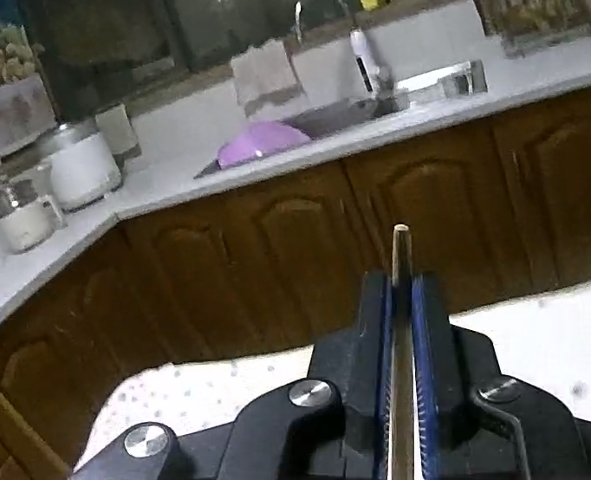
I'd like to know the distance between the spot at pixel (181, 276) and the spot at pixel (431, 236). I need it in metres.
0.7 m.
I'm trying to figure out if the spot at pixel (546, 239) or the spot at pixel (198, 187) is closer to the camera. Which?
The spot at pixel (546, 239).
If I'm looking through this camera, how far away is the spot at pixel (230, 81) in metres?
1.8 m.
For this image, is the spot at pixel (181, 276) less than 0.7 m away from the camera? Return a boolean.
False
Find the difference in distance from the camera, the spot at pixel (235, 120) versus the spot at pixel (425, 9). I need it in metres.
0.4 m.
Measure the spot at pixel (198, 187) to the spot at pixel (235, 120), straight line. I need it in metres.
0.6 m.
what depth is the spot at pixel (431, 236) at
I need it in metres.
1.2 m.
